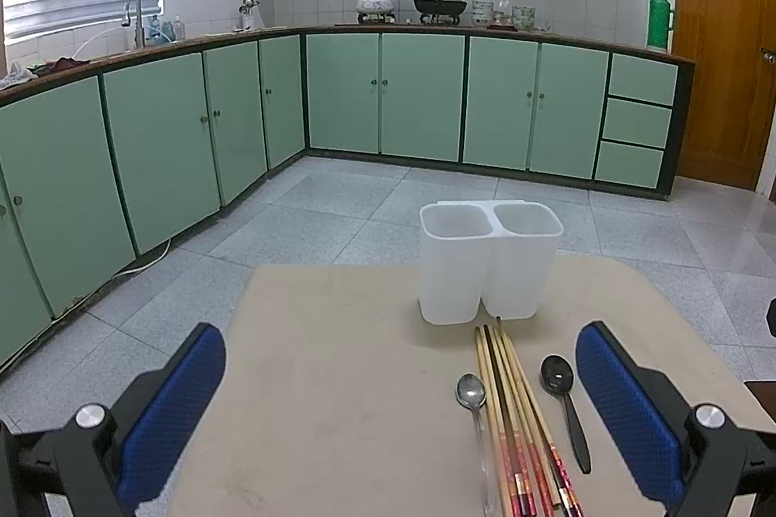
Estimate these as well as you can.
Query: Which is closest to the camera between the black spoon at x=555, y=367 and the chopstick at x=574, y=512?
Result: Closer: the chopstick
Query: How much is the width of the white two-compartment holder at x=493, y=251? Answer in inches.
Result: My estimate is 5.7 inches.
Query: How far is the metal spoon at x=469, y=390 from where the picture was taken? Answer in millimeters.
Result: 385 millimeters, roughly.
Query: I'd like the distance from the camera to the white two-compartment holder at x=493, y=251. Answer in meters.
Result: 0.430 meters.
